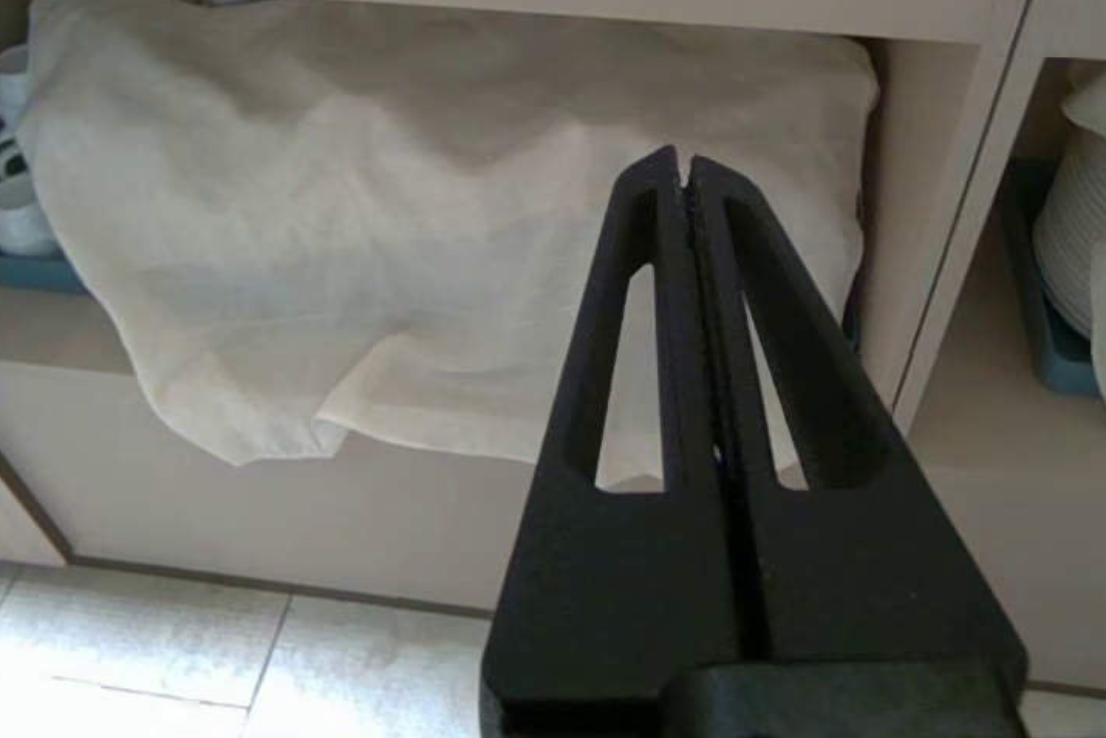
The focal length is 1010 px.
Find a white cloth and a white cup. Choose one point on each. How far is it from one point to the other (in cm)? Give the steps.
White cloth: at (324, 166), depth ~ 79.6 cm
White cup: at (14, 215), depth ~ 89.1 cm
Gap across the image ~ 30.3 cm
Depth gap = 89.1 - 79.6 = 9.5 cm
Distance = sqrt(gap across the image**2 + depth gap**2) = sqrt(30.3**2 + 9.5**2) = 31.8 cm
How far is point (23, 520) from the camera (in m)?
1.039
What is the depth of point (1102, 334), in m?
0.766
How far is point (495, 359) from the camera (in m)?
0.818
